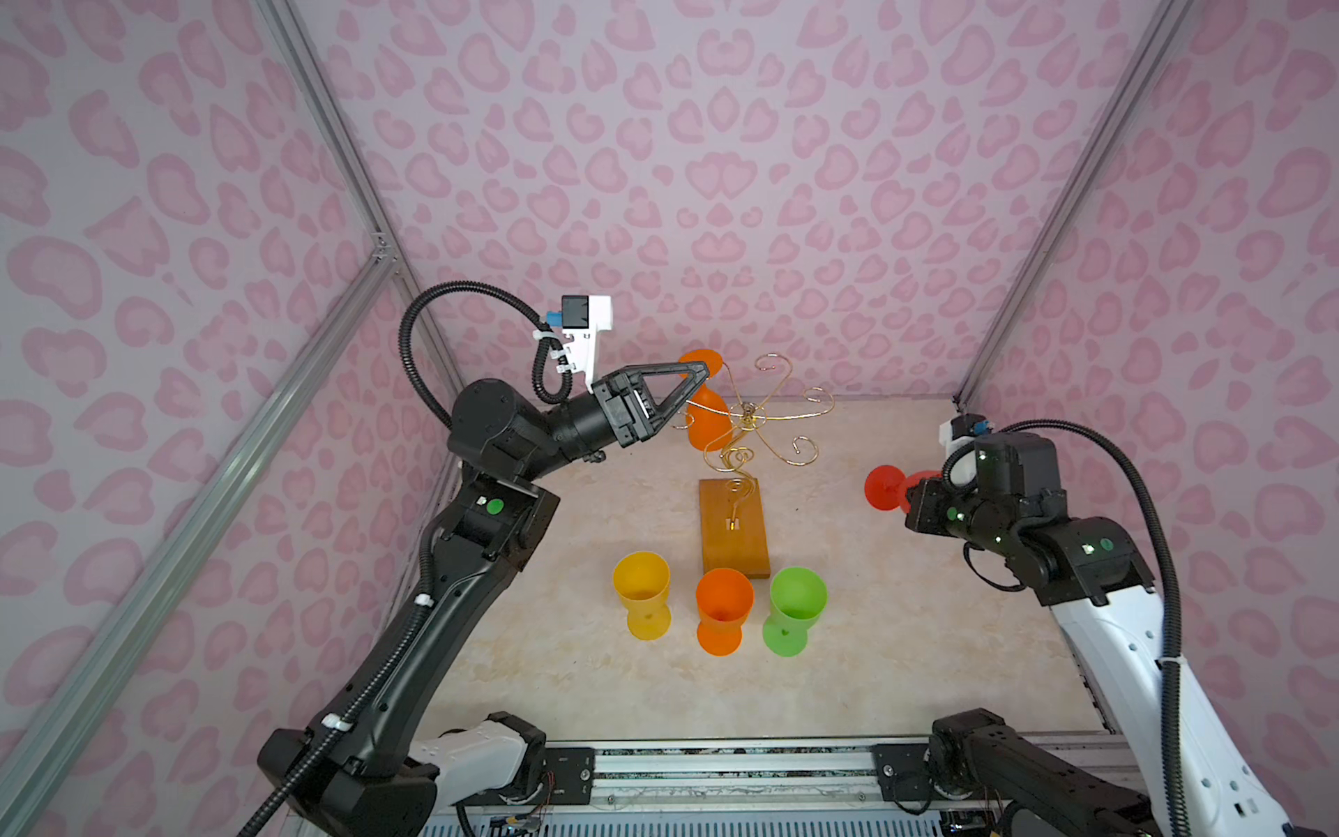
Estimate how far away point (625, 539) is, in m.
1.002
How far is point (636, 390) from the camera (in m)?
0.459
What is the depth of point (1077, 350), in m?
0.922
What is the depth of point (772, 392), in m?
1.248
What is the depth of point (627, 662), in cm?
85.3
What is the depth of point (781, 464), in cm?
69.6
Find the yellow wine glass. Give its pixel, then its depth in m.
(642, 580), 0.836 m
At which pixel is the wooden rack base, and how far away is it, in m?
(733, 538), 0.990 m
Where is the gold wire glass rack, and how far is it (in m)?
(752, 416), 0.768 m
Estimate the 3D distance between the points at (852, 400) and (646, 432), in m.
0.887
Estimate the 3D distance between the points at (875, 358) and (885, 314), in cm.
11.7
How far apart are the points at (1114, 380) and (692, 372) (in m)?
0.789
